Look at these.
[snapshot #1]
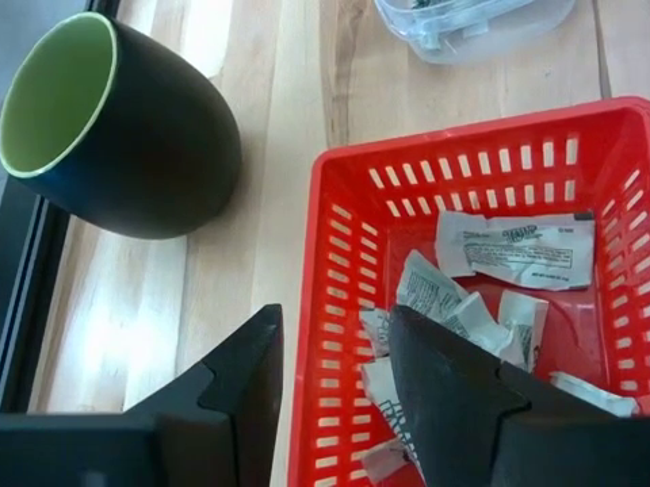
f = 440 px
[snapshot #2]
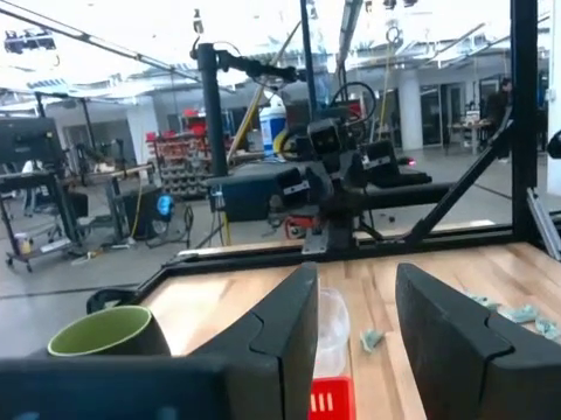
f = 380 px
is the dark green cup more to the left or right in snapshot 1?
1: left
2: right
1
